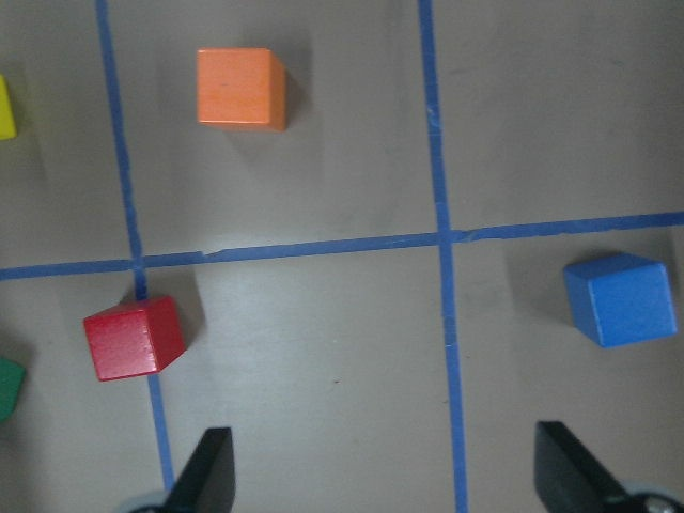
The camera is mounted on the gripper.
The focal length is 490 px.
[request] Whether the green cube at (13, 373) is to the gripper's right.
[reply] No.
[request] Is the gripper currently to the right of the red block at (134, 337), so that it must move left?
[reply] Yes.
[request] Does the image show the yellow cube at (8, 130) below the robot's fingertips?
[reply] No.
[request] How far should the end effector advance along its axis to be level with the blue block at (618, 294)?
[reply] Approx. 16.5 cm.
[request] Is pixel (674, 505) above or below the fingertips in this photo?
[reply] Below.
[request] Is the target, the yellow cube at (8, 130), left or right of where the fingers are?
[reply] Left.
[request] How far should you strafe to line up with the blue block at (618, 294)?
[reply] Right 16.7 cm.
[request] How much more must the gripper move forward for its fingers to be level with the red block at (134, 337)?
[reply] Approx. 19.8 cm.
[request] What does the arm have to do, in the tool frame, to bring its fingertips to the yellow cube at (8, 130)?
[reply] Left 27.7 cm; up 13.6 cm; forward 24.0 cm.
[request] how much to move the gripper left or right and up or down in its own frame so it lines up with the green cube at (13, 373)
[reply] Left 29.2 cm; down 6.4 cm.
